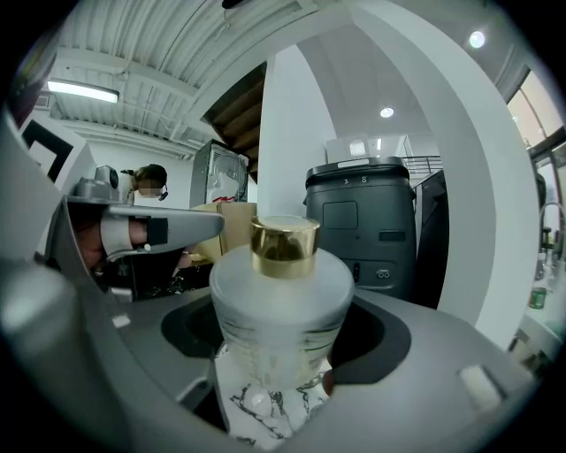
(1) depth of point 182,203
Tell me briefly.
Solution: Somewhere near 2.48 m.
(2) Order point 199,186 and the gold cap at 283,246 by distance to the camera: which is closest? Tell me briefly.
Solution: The gold cap at 283,246 is closest.
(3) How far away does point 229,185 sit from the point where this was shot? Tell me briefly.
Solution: 1.41 m.
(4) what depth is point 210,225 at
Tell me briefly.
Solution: The camera is 0.11 m from point 210,225.
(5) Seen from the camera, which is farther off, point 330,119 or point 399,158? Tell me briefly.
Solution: The more distant is point 330,119.
